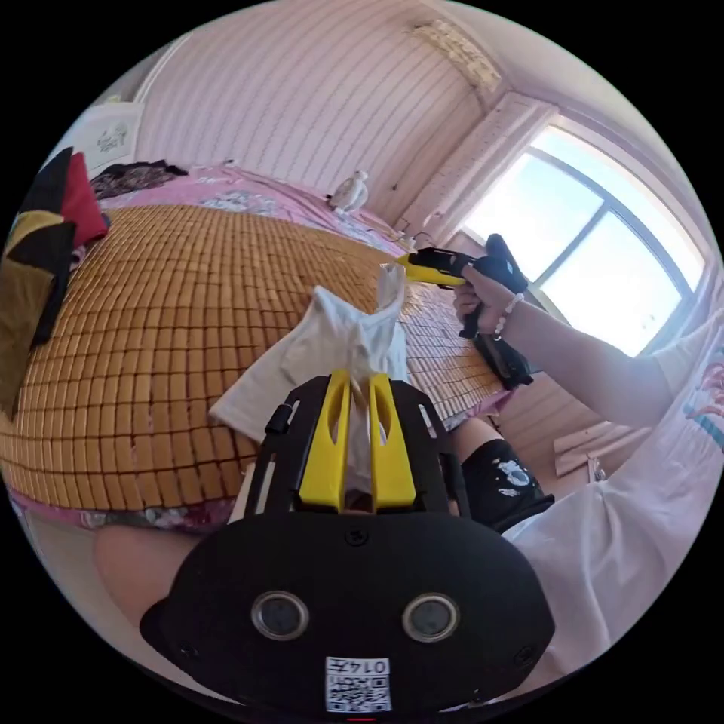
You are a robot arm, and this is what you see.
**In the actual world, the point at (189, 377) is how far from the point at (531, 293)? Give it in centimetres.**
Approximately 195.7 cm.

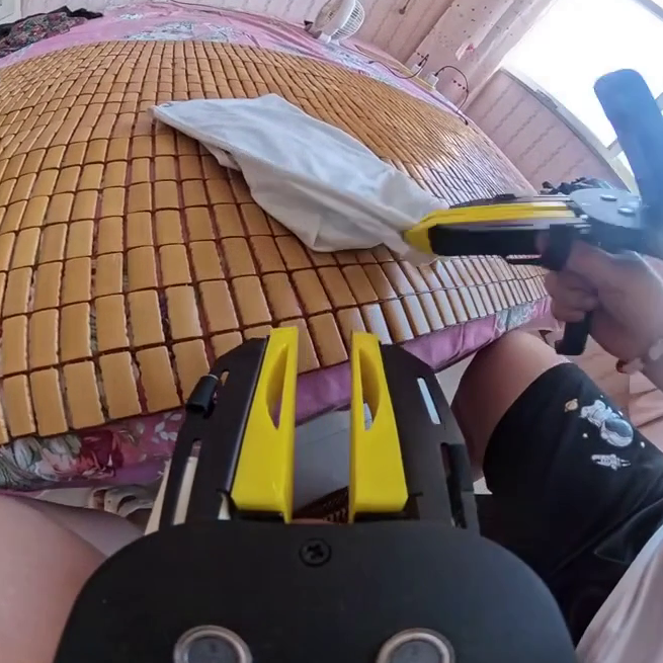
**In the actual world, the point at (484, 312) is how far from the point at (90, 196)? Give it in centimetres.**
Approximately 42.1 cm.

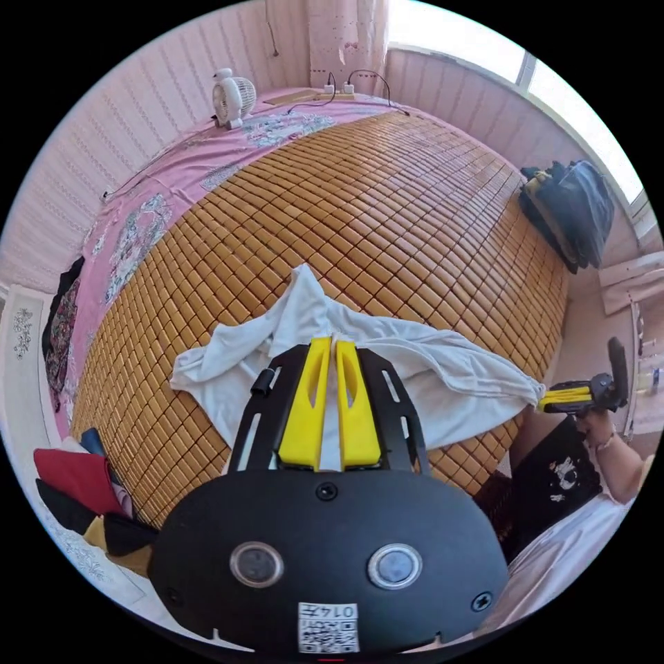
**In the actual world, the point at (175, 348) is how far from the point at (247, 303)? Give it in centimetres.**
Approximately 15.9 cm.

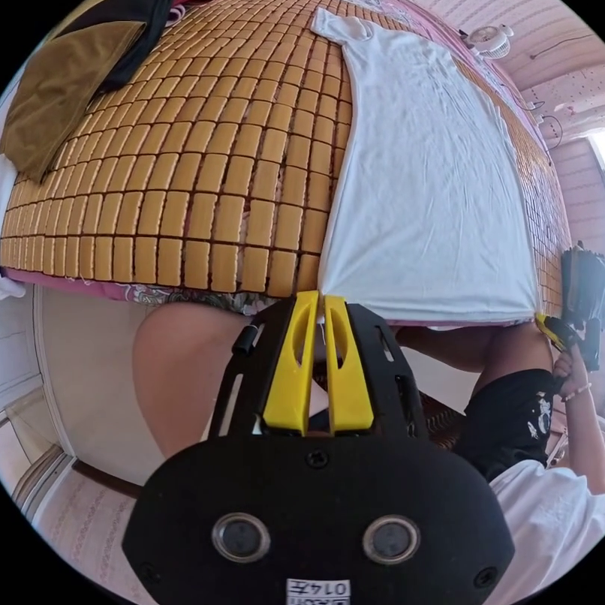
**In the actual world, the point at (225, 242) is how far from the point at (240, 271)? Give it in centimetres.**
Approximately 2.6 cm.

